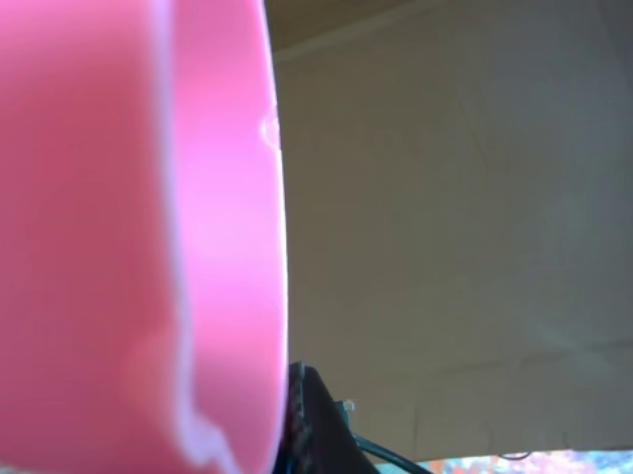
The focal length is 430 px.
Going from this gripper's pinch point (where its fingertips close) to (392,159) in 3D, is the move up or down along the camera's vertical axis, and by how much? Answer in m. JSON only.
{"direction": "up", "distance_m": 0.167}

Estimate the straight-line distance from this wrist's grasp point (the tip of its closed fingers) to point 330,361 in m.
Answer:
0.66

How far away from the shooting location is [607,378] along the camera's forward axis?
608 millimetres

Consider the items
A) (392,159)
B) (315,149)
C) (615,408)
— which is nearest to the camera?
(615,408)

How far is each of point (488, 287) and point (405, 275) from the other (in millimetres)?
126

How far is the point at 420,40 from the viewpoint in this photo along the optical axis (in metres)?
0.77

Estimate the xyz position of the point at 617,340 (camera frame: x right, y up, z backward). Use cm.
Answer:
(41.2, -14.2, -61.1)

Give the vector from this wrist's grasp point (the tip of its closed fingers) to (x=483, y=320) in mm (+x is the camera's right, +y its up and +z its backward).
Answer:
(260, -94, -573)

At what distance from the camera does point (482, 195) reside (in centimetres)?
69.5

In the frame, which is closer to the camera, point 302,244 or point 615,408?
point 615,408

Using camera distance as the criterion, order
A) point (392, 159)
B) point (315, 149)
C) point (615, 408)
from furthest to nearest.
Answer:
point (315, 149)
point (392, 159)
point (615, 408)

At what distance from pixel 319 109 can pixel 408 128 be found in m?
0.17

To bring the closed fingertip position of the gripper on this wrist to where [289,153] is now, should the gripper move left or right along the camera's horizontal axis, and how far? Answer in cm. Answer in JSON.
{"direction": "left", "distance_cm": 4.5}

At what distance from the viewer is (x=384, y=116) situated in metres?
0.77

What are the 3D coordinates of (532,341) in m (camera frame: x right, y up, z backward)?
(0.313, -0.153, -0.643)

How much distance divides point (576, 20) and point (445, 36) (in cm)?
19.4

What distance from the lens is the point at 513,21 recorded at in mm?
719

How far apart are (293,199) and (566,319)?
473mm

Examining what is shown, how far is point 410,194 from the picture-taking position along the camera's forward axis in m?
0.73

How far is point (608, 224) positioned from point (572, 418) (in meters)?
0.28

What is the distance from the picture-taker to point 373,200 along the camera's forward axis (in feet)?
2.46

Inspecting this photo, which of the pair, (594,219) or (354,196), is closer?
(594,219)

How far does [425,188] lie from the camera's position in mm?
725

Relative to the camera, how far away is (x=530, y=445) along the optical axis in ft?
2.05

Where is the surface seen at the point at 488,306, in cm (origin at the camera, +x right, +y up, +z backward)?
(26.1, -10.5, -66.8)

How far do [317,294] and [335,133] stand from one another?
295 mm
